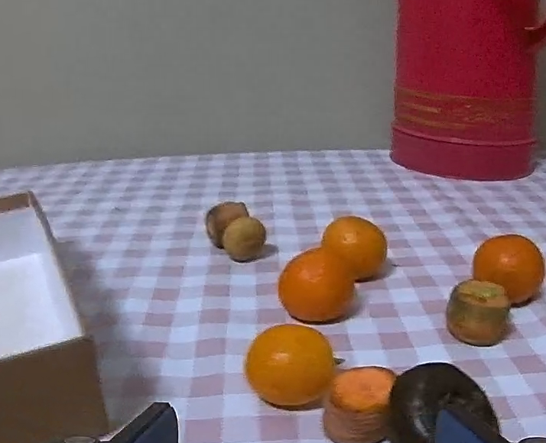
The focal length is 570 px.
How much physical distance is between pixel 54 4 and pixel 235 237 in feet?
1.376

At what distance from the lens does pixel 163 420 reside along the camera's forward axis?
12.8cm

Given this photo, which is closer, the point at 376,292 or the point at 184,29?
the point at 376,292

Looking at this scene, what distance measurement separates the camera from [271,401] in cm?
21.6

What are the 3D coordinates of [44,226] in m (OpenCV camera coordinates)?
(-0.127, 0.001, 0.302)

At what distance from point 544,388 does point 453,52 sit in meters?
0.350

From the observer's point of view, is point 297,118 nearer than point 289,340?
No

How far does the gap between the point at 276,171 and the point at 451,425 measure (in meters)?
0.429

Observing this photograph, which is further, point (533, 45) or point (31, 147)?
point (31, 147)

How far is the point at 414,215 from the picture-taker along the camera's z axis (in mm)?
427

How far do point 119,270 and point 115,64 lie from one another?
34.9 centimetres

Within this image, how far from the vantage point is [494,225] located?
403 mm

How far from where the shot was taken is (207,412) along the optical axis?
0.219 meters

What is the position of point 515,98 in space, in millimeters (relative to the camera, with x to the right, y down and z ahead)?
(222, -118, 490)

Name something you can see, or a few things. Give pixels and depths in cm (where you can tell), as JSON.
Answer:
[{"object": "red thermos", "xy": [469, 1], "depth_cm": 45.9}, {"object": "dark fruit", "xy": [430, 410]}]

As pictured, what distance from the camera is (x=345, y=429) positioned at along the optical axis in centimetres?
19.1

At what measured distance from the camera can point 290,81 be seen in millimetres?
625

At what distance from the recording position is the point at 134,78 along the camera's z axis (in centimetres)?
61.9
